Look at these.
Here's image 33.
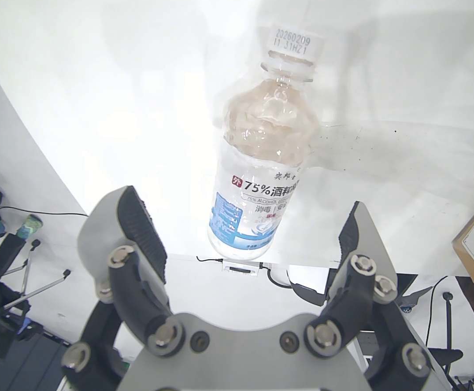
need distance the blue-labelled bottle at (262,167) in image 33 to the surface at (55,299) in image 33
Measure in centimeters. about 364.8 centimetres
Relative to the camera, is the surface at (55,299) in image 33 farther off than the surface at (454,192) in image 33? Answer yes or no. yes
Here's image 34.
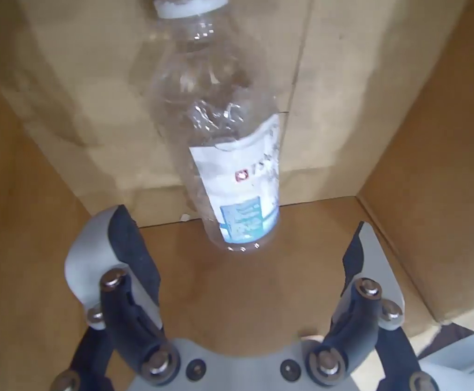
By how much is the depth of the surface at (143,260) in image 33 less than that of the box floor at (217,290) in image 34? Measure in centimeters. 9.7 centimetres
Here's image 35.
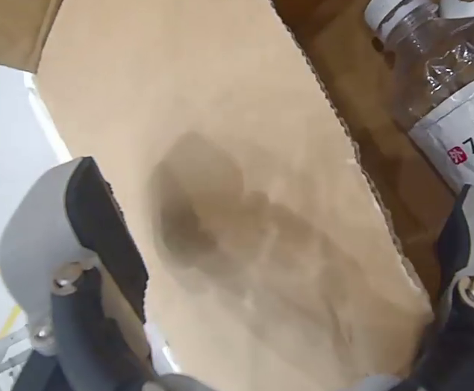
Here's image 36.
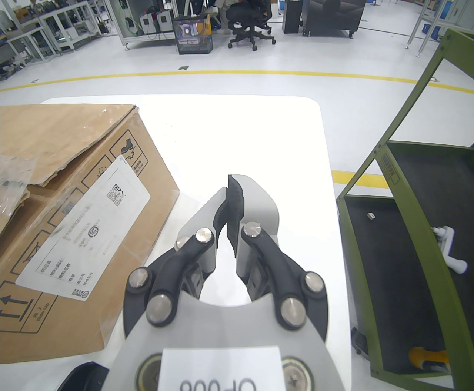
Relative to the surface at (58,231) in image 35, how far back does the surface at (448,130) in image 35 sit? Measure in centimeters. about 5.4 centimetres
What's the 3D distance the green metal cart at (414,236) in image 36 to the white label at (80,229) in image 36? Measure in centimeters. about 65.3 centimetres
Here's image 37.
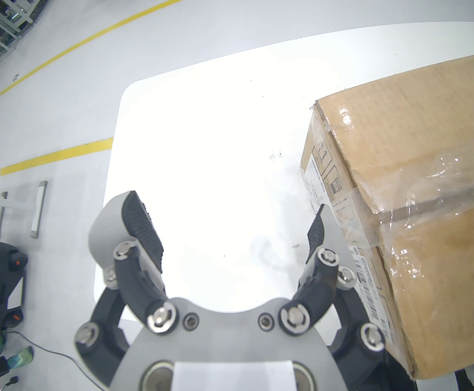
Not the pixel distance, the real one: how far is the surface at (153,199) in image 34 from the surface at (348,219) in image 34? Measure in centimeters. about 20.6 centimetres
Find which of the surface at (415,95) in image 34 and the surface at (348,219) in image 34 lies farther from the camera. the surface at (348,219) in image 34
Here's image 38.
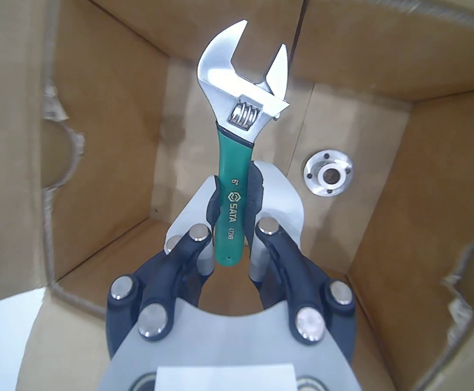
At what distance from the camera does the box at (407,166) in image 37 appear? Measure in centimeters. about 13.5 centimetres
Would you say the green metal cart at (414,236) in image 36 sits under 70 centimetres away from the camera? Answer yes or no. yes
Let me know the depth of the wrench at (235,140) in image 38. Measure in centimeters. about 11.2 centimetres
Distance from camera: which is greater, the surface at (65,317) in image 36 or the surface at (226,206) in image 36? the surface at (65,317) in image 36
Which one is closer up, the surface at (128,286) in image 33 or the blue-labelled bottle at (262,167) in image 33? the surface at (128,286) in image 33
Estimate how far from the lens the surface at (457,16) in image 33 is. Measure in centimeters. about 10.2 centimetres
